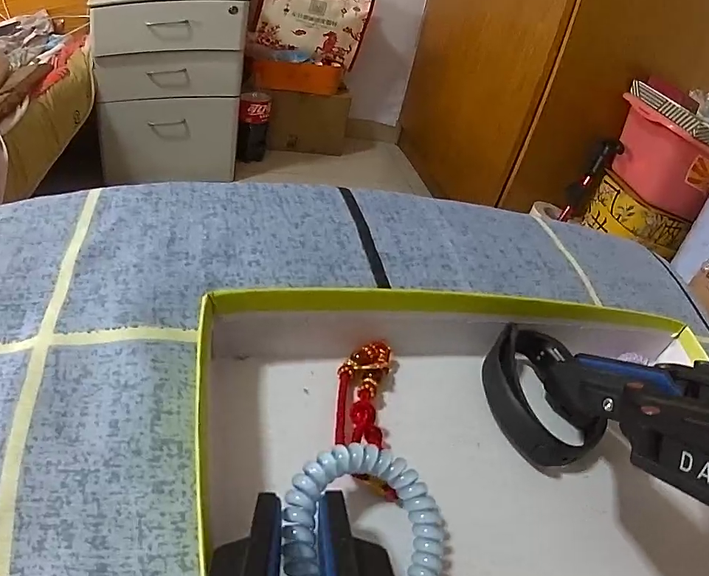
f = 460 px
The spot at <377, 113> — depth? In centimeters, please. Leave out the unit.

170.4

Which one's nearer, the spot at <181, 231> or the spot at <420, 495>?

spot at <420, 495>

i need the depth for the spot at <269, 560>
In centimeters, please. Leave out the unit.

7.7

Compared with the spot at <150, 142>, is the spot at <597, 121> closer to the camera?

Yes

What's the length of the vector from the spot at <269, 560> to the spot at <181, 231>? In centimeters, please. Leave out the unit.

18.7

